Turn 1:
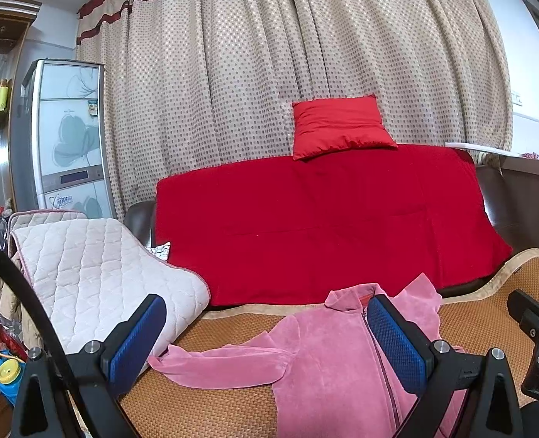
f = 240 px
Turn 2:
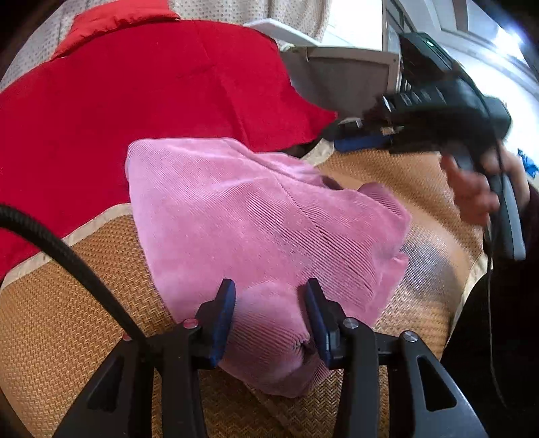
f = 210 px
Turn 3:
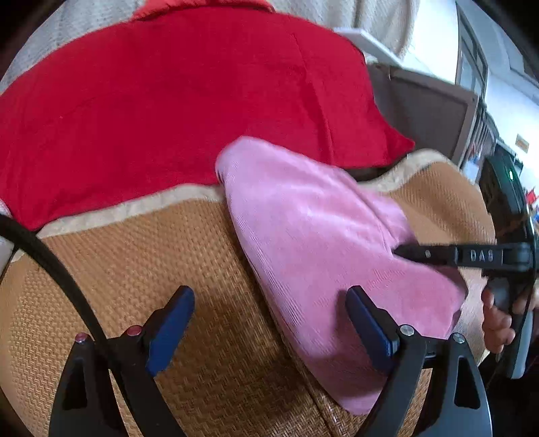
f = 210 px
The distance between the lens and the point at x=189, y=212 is 296 millimetres.
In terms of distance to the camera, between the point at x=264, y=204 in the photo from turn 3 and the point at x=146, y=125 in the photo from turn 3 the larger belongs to the point at x=146, y=125 in the photo from turn 3.
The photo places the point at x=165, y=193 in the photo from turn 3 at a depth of 333 millimetres.
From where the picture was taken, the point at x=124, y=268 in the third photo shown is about 205 millimetres away.
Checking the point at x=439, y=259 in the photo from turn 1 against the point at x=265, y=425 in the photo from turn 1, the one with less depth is the point at x=265, y=425 in the photo from turn 1.
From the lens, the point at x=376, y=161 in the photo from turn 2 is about 467 millimetres away.
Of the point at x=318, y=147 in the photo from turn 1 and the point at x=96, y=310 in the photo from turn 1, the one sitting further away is the point at x=318, y=147 in the photo from turn 1.
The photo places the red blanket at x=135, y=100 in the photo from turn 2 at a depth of 327 millimetres.
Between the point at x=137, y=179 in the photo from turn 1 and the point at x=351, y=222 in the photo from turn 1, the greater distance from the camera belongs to the point at x=137, y=179 in the photo from turn 1.
